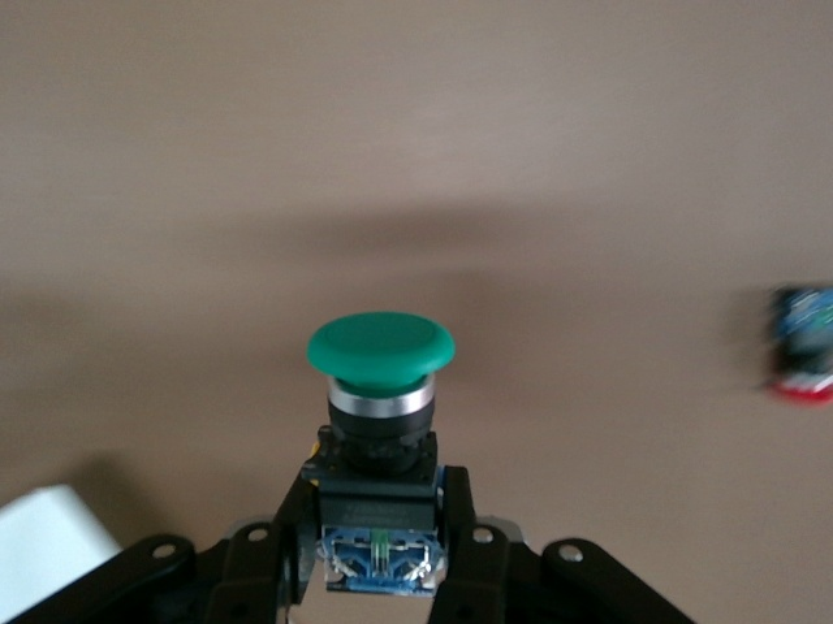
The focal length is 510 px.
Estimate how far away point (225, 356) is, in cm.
38.2
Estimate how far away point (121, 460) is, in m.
0.412
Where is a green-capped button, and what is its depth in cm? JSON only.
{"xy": [374, 351], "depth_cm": 13.4}
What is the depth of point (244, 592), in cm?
9.2
